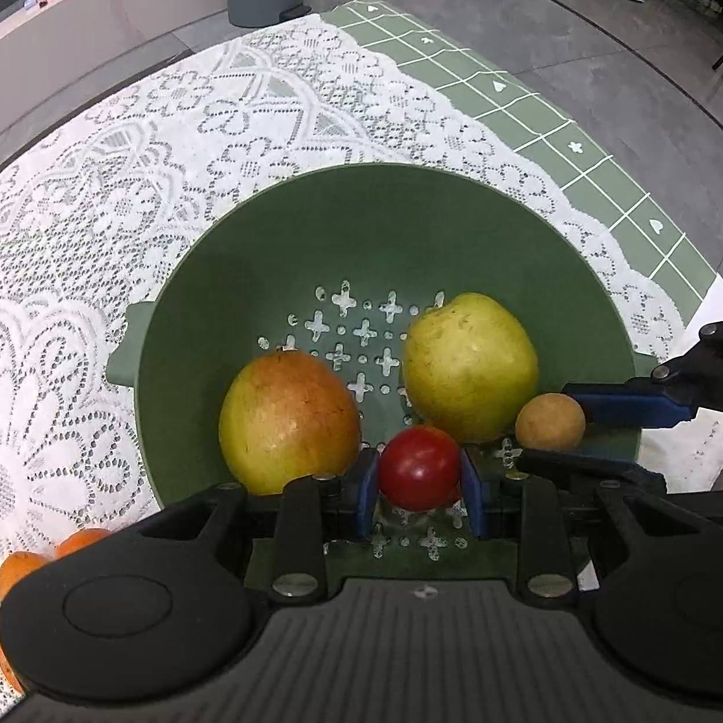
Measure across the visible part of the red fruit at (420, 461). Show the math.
Real span ≈ 3.0 cm
Endpoints: (416, 511), (423, 425)
Span in pixels = sqrt((423 - 416)^2 + (511 - 425)^2) = 86 px
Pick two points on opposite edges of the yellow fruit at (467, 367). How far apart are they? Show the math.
Real span ≈ 6.1 cm
Endpoints: (423, 418), (512, 316)
Span in pixels = sqrt((512 - 423)^2 + (418 - 316)^2) = 135 px
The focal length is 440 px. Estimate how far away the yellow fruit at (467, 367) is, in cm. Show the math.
Distance from the camera = focal length * real span / span in pixels = 440 * 6.1 / 135 = 19.9 cm
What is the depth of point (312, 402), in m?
0.165
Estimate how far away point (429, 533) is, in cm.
20.3
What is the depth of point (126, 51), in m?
0.852
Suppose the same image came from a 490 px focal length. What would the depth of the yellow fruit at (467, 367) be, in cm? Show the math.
Distance from the camera = focal length * real span / span in pixels = 490 * 6.1 / 135 = 22.1 cm
